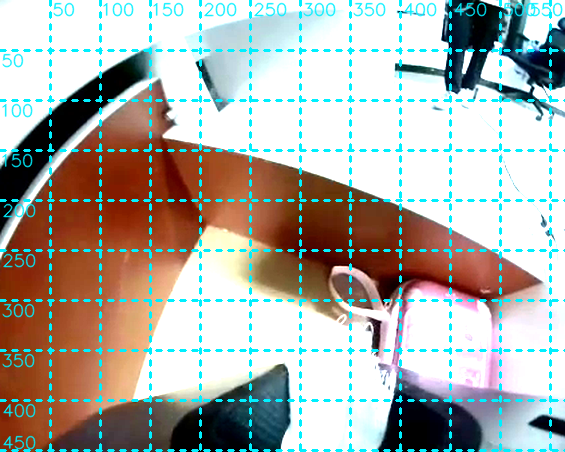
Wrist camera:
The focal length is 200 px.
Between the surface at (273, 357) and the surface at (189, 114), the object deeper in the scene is the surface at (273, 357).
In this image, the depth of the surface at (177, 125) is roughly 128 mm.
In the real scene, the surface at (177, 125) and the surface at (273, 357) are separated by 194 mm, point to point.
